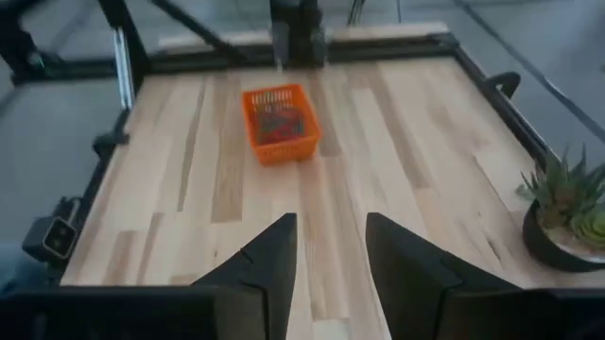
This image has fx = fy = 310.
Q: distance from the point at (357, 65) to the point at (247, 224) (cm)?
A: ~46.9 cm.
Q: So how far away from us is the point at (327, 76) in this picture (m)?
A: ~0.684 m.
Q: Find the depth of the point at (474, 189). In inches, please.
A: ~18.9 in.
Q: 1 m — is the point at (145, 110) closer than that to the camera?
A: Yes.
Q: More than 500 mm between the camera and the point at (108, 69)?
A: Yes.
